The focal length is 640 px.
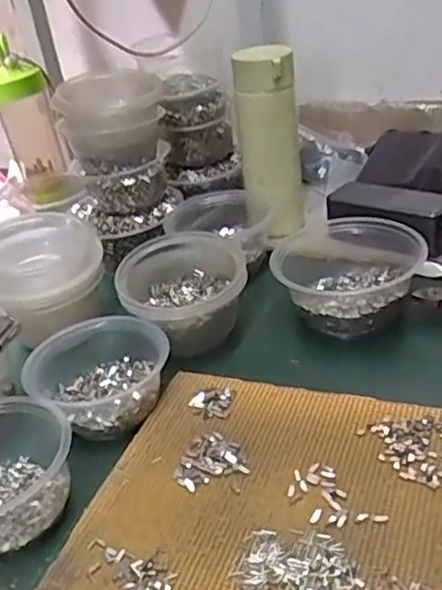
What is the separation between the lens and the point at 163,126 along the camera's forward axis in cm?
74.8

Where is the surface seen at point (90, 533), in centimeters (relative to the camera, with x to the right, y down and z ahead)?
(-8.8, 16.0, 42.4)

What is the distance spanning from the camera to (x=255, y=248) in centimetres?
68.0

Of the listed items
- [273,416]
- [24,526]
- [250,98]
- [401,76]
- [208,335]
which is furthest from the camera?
[401,76]

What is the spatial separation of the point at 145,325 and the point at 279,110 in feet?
0.91

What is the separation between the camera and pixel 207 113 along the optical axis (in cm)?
76.2

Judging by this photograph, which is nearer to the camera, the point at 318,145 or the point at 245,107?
the point at 245,107

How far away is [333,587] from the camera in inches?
14.11

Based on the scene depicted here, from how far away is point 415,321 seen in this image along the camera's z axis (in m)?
0.58

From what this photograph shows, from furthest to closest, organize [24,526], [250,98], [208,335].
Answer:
[250,98] > [208,335] > [24,526]

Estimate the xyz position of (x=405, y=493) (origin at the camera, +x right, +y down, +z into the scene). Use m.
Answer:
(0.120, 0.129, 0.409)

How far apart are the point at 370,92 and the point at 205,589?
0.77 m

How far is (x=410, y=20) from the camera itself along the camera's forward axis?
0.76 m

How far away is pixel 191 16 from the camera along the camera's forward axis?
83.6cm

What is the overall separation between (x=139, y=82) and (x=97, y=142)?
92 mm

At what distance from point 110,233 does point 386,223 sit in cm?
28.3

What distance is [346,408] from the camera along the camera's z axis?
0.48m

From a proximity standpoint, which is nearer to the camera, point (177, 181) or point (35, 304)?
point (35, 304)

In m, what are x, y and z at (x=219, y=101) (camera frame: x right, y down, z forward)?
(-0.001, -0.225, 0.770)

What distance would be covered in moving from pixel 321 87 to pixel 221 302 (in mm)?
557

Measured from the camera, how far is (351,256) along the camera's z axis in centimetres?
69.0

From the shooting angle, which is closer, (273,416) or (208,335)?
(273,416)

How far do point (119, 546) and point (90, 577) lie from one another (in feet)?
0.08
